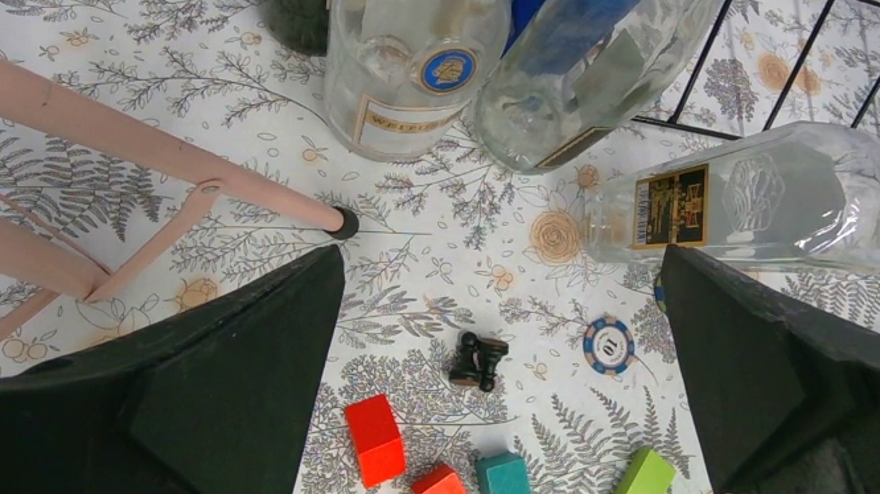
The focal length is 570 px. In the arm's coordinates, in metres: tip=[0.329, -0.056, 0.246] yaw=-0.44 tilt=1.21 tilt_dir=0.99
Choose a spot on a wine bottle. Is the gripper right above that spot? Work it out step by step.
Wine bottle: pixel (604, 48)
Where the gripper would land: (380, 322)
Offset right in the image ~ 0.076 m
Offset up in the image ~ 0.122 m
Image right, in the arm's axes = (cos(yaw), sin(yaw)) = (cos(-0.44), sin(-0.44)) = (0.905, -0.426)
Image up, in the arm's axes = (-sin(yaw), cos(yaw)) = (0.426, 0.905)
Move = offset right * image right + offset up * image up = 0.076 * (0.905, -0.426) + 0.122 * (0.426, 0.905) = (0.121, 0.078) m
New position = tip + move = (0.329, -0.056) + (0.121, 0.078) = (0.450, 0.022) m
Distance to move = sqrt(0.121**2 + 0.078**2) = 0.144 m
Lined up (within 0.02 m)? 0.144 >= 0.02, so no
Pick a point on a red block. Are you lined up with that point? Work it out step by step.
Red block: pixel (378, 444)
Where the gripper would land: (380, 322)
Offset right in the image ~ 0.000 m
Offset up in the image ~ -0.068 m
Image right, in the arm's axes = (cos(yaw), sin(yaw)) = (cos(-0.44), sin(-0.44)) = (0.905, -0.426)
Image up, in the arm's axes = (-sin(yaw), cos(yaw)) = (0.426, 0.905)
Move = offset right * image right + offset up * image up = 0.000 * (0.905, -0.426) + (-0.068) * (0.426, 0.905) = (-0.029, -0.062) m
New position = tip + move = (0.329, -0.056) + (-0.029, -0.062) = (0.300, -0.118) m
Distance to move = sqrt((-0.029)**2 + (-0.062)**2) = 0.068 m
Lined up (within 0.02 m)? 0.068 >= 0.02, so no
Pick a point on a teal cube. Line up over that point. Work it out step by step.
Teal cube: pixel (502, 470)
Where the gripper would land: (380, 322)
Offset right in the image ~ 0.074 m
Offset up in the image ~ -0.085 m
Image right, in the arm's axes = (cos(yaw), sin(yaw)) = (cos(-0.44), sin(-0.44)) = (0.905, -0.426)
Image up, in the arm's axes = (-sin(yaw), cos(yaw)) = (0.426, 0.905)
Move = offset right * image right + offset up * image up = 0.074 * (0.905, -0.426) + (-0.085) * (0.426, 0.905) = (0.031, -0.108) m
New position = tip + move = (0.329, -0.056) + (0.031, -0.108) = (0.360, -0.164) m
Distance to move = sqrt(0.031**2 + (-0.108)**2) = 0.112 m
Lined up already (within 0.02 m)? 0.112 >= 0.02, so no
